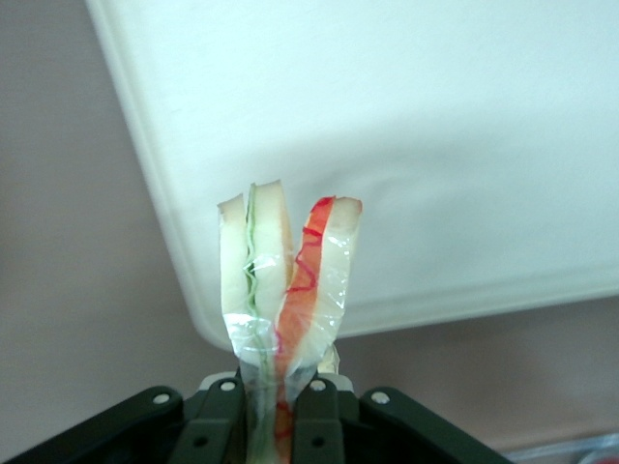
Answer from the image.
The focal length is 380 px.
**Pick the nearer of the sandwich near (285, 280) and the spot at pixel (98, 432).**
the spot at pixel (98, 432)

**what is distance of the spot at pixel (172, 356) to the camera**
~28.7 cm

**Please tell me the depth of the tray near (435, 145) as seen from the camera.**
~23.3 cm

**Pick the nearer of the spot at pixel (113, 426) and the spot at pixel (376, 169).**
the spot at pixel (113, 426)

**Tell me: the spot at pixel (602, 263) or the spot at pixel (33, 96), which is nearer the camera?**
the spot at pixel (33, 96)

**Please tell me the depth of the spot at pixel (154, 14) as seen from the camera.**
~20.5 cm

